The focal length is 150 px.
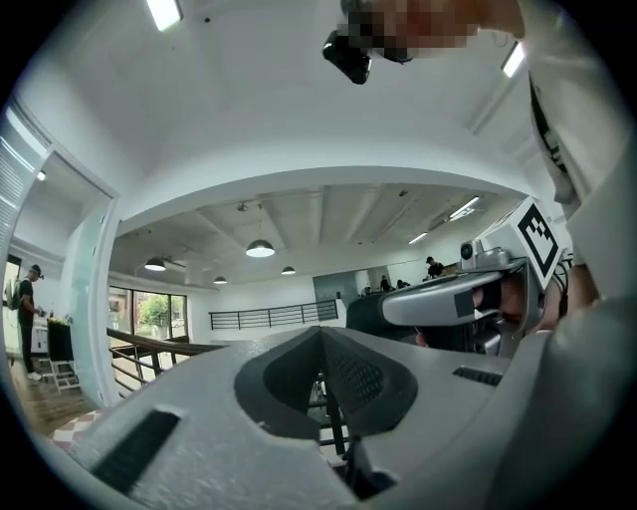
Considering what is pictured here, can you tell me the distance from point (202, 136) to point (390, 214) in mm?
5047

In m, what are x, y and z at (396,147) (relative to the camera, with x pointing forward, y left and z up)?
(1.145, -0.737, 0.989)

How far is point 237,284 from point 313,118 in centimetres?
641.6

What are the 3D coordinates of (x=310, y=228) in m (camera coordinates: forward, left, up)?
(5.068, 0.261, 0.853)

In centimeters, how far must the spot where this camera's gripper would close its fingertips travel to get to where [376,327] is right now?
59.8

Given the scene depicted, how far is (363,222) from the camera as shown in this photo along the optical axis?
4.97 metres

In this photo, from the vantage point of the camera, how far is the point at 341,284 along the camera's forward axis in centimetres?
655.4

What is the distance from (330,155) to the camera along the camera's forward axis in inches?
41.71

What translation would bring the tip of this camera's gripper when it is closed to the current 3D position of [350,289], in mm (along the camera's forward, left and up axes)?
(6390, -1460, -1534)

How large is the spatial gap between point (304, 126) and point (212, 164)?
915 millimetres

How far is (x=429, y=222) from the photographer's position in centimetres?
510.3

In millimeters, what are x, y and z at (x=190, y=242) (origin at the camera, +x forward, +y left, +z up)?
(3840, 3915, 342)

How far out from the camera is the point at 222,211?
126.49 inches

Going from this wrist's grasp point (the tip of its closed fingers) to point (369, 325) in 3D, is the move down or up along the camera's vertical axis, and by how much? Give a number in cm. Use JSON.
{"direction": "down", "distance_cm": 24.8}

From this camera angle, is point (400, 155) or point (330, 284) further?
point (330, 284)

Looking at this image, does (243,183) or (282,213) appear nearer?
(243,183)

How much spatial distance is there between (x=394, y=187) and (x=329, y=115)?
267.7cm

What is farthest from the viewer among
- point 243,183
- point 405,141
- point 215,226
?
point 215,226

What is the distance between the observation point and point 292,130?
116.3 cm

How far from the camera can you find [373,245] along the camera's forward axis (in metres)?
6.94

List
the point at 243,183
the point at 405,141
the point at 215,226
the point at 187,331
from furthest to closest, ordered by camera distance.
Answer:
the point at 187,331
the point at 215,226
the point at 405,141
the point at 243,183

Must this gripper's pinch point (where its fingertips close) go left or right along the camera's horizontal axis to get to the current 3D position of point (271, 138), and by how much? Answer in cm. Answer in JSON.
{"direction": "left", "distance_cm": 42.4}

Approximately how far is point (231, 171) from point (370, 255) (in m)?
6.63

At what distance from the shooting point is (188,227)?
10.554 ft

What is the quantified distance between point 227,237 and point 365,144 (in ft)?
14.09

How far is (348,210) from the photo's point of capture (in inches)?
174.16
